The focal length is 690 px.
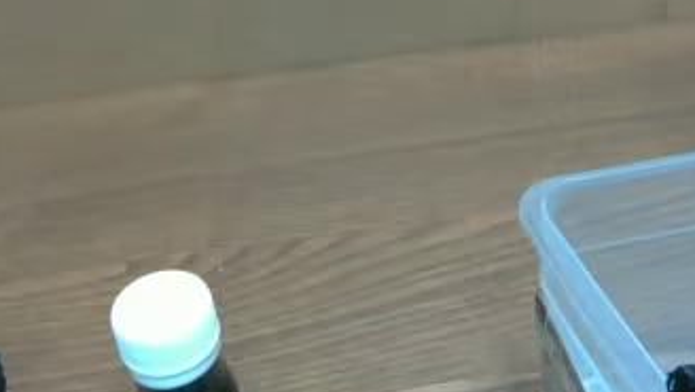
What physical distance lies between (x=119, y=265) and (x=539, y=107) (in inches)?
12.67

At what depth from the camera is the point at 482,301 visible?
1.160 ft

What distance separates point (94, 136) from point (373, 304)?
0.30 m

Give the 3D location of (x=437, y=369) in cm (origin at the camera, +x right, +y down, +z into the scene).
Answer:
(4.1, 7.8, 31.9)

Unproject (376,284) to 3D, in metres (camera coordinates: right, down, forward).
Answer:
(0.015, 0.047, 0.370)

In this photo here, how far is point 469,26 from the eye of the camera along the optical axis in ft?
2.06

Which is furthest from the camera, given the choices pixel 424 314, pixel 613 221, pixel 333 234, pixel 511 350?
pixel 333 234

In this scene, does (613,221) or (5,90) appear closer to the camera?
(613,221)

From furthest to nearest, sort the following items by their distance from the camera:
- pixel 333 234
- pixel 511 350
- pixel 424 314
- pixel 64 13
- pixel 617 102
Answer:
pixel 64 13, pixel 617 102, pixel 333 234, pixel 424 314, pixel 511 350

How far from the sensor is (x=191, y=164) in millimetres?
494

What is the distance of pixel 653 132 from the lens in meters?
0.48

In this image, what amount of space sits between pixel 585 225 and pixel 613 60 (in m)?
0.36

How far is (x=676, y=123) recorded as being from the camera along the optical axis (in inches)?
19.18

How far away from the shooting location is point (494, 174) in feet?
1.48

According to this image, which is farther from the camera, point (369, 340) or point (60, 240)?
point (60, 240)

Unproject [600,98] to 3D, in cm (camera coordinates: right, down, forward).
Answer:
(19.4, -7.5, 52.7)

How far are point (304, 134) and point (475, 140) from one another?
127 mm

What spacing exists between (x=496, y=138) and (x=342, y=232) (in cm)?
14.6

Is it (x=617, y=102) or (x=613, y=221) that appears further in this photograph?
(x=617, y=102)

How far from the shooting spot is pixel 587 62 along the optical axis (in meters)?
0.58

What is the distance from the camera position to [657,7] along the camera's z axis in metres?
0.64

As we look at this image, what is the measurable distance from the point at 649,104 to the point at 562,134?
81mm

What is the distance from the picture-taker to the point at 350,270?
1.253 feet
